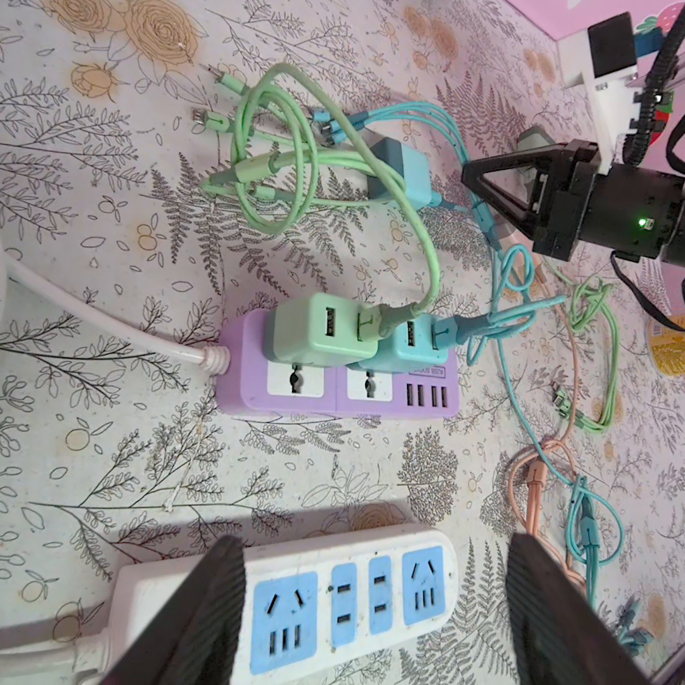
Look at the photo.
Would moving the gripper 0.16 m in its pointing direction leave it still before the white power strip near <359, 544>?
No
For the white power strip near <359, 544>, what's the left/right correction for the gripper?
Left: 0.008 m
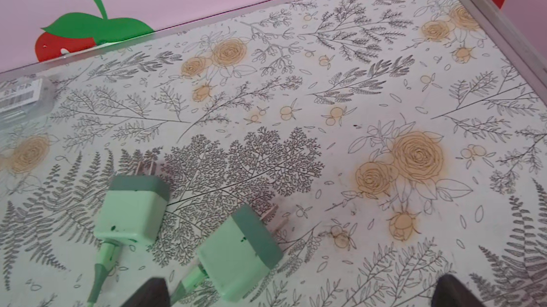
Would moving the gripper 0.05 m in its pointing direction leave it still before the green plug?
Yes
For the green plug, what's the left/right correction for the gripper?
Left: 0.039 m
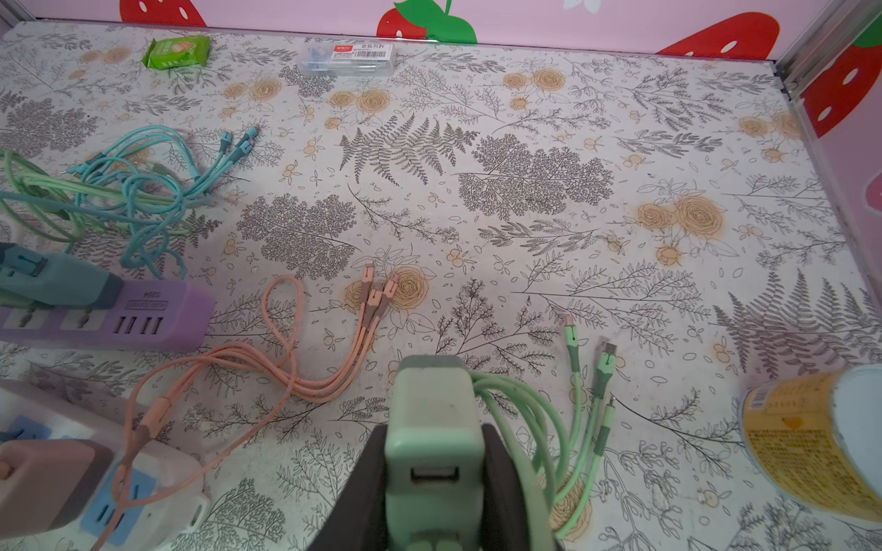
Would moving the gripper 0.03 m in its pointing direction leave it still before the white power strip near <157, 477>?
Yes
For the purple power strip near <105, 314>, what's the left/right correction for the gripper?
Left: 0.260 m
